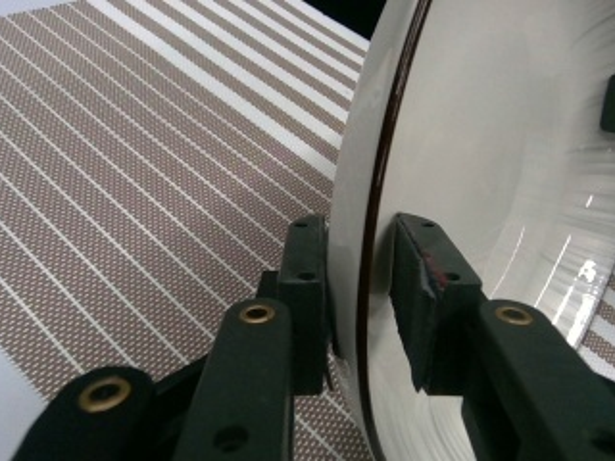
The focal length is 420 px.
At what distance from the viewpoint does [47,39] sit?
24.6cm

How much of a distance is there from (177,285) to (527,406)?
14.0 centimetres

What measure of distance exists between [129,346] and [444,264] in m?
0.12

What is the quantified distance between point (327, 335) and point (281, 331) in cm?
1.9

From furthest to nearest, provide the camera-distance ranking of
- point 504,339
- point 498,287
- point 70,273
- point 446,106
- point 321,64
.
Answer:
point 321,64 → point 498,287 → point 70,273 → point 446,106 → point 504,339

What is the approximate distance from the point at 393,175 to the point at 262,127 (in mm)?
139

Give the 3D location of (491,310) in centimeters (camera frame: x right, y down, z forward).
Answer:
(3.2, 1.4, 7.2)

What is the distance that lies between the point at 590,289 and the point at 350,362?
16.8 centimetres

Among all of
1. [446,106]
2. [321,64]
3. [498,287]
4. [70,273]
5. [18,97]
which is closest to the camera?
[446,106]

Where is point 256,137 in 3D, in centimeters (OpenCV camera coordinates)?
(-2.8, -5.1, 22.9)

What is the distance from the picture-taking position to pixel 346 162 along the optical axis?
3.23 inches

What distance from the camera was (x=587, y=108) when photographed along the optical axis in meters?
0.17

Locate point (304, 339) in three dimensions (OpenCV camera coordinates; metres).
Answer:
(0.000, 0.021, 0.080)

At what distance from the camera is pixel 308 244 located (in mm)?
94

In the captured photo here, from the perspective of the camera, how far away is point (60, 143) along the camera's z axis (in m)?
0.20

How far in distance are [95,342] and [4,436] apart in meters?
0.04

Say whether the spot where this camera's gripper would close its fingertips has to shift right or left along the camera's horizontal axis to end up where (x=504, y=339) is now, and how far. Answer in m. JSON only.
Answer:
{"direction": "right", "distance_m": 0.018}

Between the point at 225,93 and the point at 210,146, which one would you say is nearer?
the point at 210,146

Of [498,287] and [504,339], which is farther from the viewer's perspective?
[498,287]

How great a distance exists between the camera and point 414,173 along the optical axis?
0.397 feet

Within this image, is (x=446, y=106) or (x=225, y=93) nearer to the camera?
(x=446, y=106)

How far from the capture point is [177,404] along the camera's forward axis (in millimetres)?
64

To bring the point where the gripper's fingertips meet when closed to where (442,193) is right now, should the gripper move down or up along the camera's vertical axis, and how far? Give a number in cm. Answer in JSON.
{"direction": "up", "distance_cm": 2.0}

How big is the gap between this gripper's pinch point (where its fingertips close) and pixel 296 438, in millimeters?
70

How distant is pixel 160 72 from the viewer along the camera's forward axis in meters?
0.25

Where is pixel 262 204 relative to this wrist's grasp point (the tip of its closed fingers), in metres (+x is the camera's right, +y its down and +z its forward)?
(-0.034, -0.020, 0.087)

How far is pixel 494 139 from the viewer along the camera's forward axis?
15.9cm
